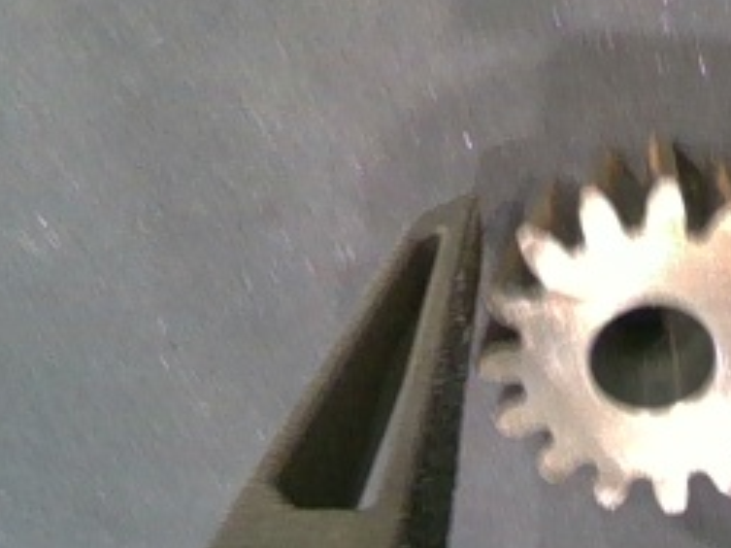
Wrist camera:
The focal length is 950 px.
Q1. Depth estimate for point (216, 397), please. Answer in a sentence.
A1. Point (216, 397) sits 0.154 m from the camera.

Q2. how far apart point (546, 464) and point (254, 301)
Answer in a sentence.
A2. Going straight from point (546, 464) to point (254, 301) covers 0.052 m.

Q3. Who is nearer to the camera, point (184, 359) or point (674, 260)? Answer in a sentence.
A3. Measured from the camera, the closer of point (184, 359) and point (674, 260) is point (674, 260).

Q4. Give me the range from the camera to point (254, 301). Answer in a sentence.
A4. Along the camera's viewing axis, point (254, 301) is 0.146 m out.

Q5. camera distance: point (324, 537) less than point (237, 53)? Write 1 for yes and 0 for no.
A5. 1

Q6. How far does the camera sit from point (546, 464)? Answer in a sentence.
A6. Point (546, 464) lies at roughly 0.115 m from the camera.

